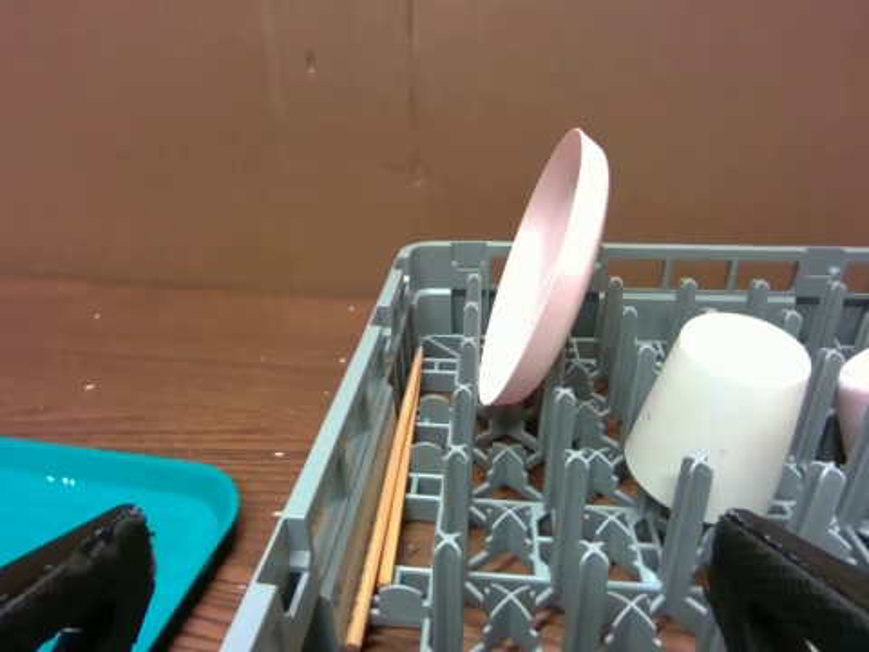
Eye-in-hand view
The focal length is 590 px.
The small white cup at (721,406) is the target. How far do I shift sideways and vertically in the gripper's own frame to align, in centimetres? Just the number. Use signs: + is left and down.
-12.9, 7.1

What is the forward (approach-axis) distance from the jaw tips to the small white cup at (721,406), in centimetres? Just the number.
15.1

